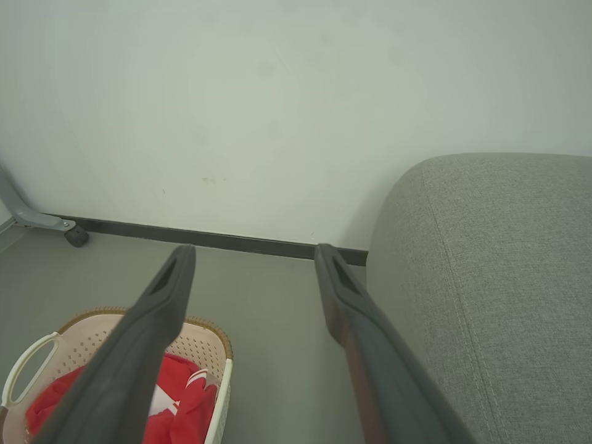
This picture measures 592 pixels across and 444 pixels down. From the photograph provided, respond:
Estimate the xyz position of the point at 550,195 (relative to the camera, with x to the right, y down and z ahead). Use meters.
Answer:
(0.270, -0.028, 0.342)

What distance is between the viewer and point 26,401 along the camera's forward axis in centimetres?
36.3

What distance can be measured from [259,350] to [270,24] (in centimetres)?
54.9

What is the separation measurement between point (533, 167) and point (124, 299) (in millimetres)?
772

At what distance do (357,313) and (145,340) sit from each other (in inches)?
2.16

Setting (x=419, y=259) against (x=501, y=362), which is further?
(x=419, y=259)

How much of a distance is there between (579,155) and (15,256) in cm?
123.9

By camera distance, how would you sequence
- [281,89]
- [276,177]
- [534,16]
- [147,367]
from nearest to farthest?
[147,367] → [534,16] → [281,89] → [276,177]

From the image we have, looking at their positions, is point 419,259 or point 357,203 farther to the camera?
point 357,203

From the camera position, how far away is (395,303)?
0.357 metres

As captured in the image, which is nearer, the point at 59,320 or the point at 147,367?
the point at 147,367

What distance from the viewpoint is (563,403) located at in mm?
187

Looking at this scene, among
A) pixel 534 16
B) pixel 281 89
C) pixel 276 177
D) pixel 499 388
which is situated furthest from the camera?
pixel 276 177

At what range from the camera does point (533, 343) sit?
0.220 m

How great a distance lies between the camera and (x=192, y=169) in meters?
0.653

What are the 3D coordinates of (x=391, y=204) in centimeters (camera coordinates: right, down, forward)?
(14.3, -2.6, 47.5)

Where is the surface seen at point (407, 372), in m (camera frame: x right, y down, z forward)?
(0.024, 0.033, 0.065)

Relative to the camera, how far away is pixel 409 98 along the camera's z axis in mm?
495

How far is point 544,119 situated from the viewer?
0.472 meters

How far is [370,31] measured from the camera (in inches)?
17.76

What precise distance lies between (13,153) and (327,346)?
91.2 cm

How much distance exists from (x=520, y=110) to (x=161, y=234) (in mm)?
786

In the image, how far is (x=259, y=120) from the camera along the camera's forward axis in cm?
56.1
